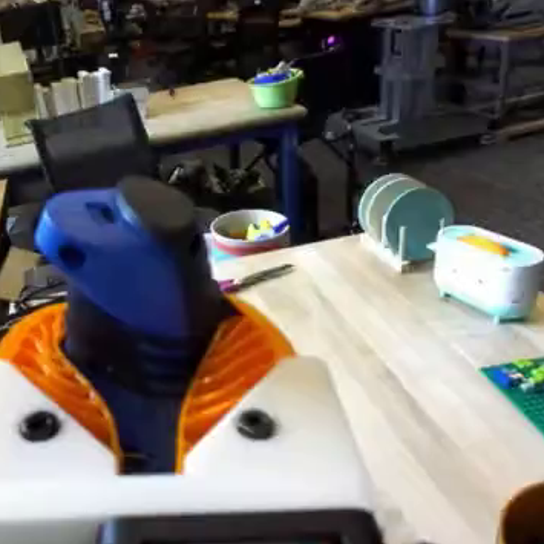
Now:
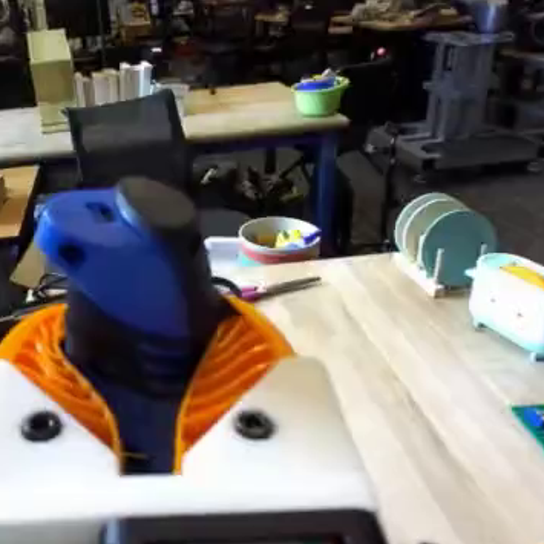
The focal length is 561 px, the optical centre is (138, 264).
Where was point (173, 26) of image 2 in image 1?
[127, 30]
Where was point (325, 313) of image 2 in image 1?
[300, 297]
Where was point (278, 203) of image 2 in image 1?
[245, 195]
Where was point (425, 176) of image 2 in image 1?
[384, 158]
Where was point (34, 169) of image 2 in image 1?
[2, 183]
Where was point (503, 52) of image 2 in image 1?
[447, 33]
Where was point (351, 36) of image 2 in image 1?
[301, 27]
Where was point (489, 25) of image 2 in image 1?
[431, 7]
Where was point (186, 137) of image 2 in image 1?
[150, 139]
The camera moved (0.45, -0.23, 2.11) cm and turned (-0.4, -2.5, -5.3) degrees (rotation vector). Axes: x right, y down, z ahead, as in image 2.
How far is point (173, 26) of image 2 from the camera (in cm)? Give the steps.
In image 1: (127, 30)
Lens distortion: small
Without the rotation = (127, 30) rotated by (0.4, 2.5, 5.3) degrees = (173, 26)
Parallax in x = 173 − 173 = 0 px, too small to triangulate
Estimated depth ≈ 485.9 cm
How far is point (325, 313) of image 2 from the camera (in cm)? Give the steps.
In image 1: (300, 297)
Lens distortion: small
Without the rotation = (300, 297) rotated by (0.4, 2.5, 5.3) degrees = (323, 310)
Parallax in y = 310 − 313 = -3 px, too small to triangulate
Estimated depth ≈ 86.5 cm
